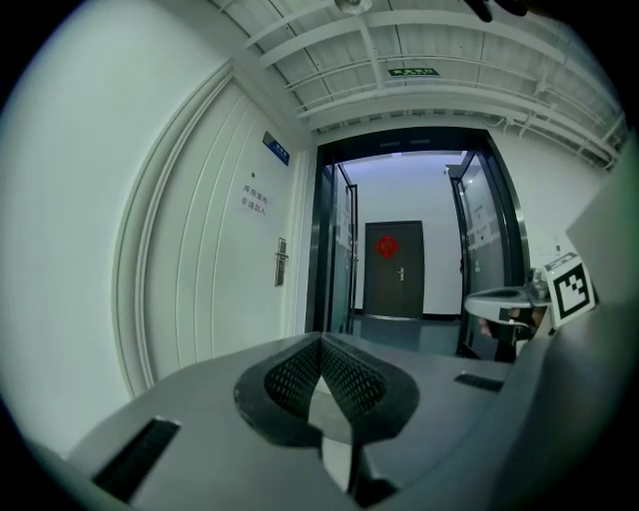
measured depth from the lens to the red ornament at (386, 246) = 3.59 m
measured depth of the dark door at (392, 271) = 3.45 m
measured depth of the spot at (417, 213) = 3.40 m
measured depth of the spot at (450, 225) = 3.04 m
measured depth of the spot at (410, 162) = 3.61 m
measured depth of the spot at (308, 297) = 1.29 m
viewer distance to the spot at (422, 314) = 3.03 m
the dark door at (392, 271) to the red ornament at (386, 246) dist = 0.66 m
